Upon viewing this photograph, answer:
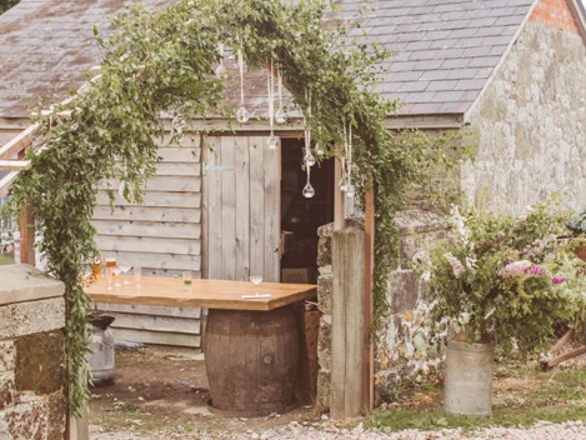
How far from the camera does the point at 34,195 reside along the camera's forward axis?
5218 mm

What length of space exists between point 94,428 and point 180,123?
294 centimetres

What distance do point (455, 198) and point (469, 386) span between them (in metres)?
1.82

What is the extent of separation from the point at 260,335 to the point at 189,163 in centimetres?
358

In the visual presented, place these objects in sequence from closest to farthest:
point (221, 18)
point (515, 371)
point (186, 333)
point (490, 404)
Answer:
point (221, 18) → point (490, 404) → point (515, 371) → point (186, 333)

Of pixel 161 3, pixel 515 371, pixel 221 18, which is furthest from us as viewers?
pixel 161 3

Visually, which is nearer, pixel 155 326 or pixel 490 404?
pixel 490 404

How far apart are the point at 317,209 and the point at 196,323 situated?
2996 millimetres

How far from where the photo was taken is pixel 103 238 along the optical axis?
11.7 m

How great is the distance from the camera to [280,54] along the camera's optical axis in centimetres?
686

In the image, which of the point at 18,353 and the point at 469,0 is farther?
the point at 469,0

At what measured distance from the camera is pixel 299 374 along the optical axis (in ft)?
28.4

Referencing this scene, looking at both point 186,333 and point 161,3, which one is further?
point 161,3

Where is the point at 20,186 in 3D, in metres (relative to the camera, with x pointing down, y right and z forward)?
(-0.18, -1.45, 5.20)

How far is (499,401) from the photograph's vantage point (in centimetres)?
790

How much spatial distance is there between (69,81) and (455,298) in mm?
6480

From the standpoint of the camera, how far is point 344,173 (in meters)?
7.50

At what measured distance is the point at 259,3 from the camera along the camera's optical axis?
6.53 meters

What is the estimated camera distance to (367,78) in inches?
281

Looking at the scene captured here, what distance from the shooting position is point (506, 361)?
9341mm

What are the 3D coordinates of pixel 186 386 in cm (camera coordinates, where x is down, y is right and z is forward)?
(163, -104, 955)

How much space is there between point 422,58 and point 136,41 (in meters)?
5.51

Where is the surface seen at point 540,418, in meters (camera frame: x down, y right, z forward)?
(1.47, 1.84, 7.23)
